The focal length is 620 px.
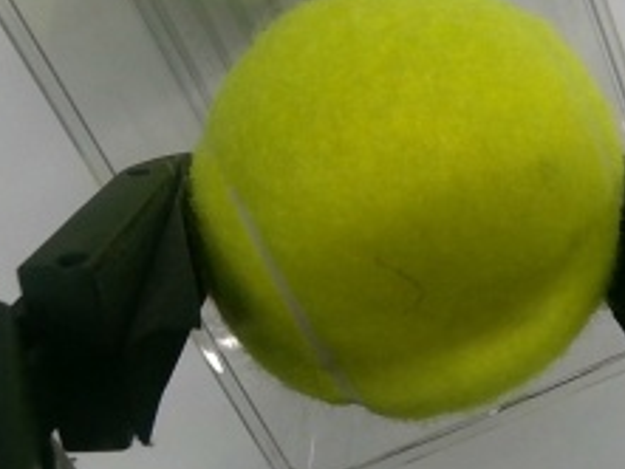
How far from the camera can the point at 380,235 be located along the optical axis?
80mm

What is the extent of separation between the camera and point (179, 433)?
0.736 ft

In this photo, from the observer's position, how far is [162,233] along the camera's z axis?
0.094 meters

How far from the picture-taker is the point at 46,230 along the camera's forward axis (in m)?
0.206

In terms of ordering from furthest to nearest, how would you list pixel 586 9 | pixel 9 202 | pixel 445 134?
pixel 9 202 → pixel 586 9 → pixel 445 134

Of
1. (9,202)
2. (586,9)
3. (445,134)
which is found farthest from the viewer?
(9,202)

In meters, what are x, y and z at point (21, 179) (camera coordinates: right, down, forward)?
(-0.090, -0.017, 0.202)

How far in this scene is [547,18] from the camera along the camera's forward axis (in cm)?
17.8

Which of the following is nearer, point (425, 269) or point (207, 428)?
point (425, 269)

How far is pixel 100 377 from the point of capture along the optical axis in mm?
79

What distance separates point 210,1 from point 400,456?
0.167 m

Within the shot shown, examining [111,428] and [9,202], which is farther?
[9,202]

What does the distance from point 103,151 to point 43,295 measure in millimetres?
131

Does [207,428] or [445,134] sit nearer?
[445,134]

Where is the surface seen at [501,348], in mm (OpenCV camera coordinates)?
(27, 16, 86)

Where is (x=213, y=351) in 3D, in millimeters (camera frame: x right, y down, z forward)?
(-33, 40, 215)

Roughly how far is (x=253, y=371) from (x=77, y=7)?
5.03 inches

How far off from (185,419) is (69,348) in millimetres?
155

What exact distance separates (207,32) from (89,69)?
0.123ft

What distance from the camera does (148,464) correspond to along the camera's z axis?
9.02 inches

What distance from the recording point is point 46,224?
20.5 cm

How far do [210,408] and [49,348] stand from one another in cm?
15.1

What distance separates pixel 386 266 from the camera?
0.266 feet
